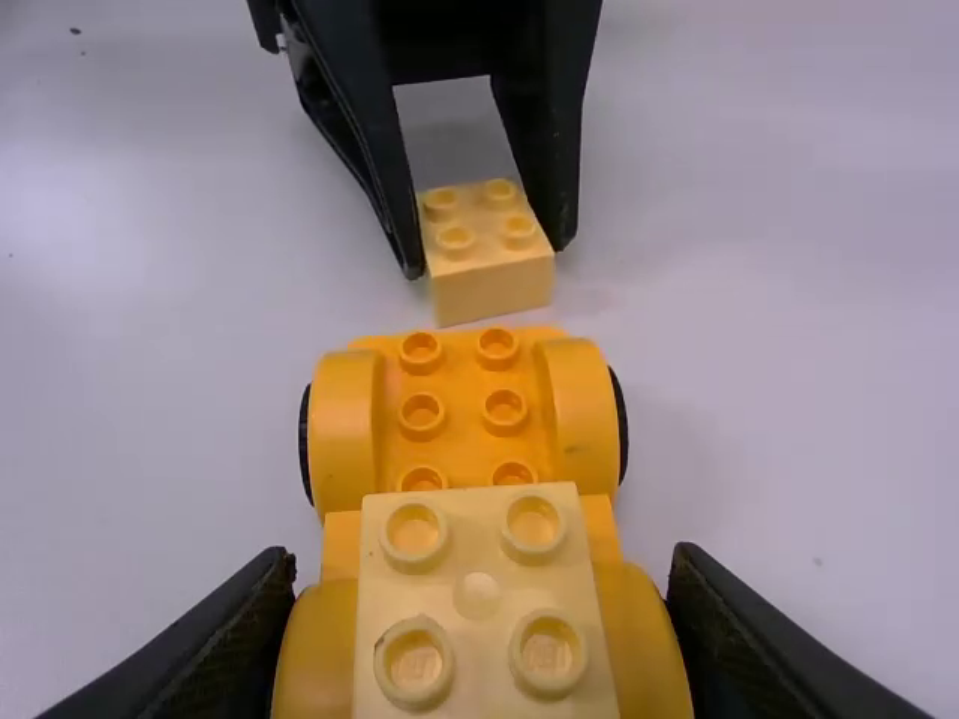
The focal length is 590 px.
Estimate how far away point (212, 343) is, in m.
0.157
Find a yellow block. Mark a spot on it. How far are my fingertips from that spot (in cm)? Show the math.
Where the fingertips would meet: at (485, 581), depth ≈ 9.5 cm
Yellow block: at (477, 408), depth ≈ 11.8 cm
Forward = object depth - fingertip depth = 11.8 - 9.5 = 2.3 cm
Right of the fingertips ≈ -0.1 cm
Down from the fingertips ≈ -2.6 cm
Total distance = sqrt(forward^2 + right^2 + down^2) = sqrt(2.3^2 + (-0.1)^2 + (-2.6)^2) = 3.5 cm
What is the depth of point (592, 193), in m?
0.194
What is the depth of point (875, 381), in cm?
14.5
